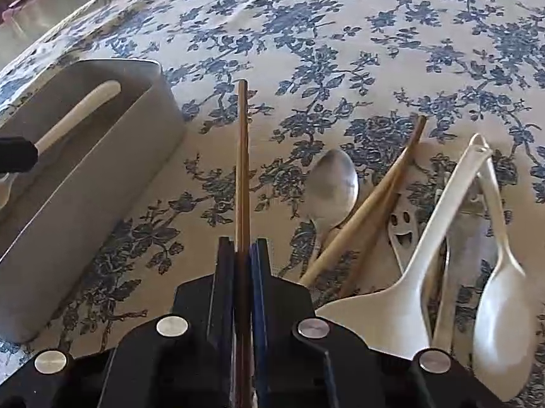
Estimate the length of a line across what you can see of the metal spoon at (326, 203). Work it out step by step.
Real size ~ 2.8 cm
Edges: (303, 201), (352, 207)
Size in the image = sqrt((352 - 303)**2 + (207 - 201)**2) = 49 px
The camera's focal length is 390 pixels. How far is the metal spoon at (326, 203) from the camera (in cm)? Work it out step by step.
Depth = focal length * real size / size in the image = 390 * 2.8 / 49 = 22.3 cm
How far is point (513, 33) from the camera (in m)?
0.29
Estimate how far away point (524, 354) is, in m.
0.11
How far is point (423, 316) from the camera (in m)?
0.14
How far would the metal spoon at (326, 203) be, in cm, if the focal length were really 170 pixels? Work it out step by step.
Depth = focal length * real size / size in the image = 170 * 2.8 / 49 = 9.7 cm
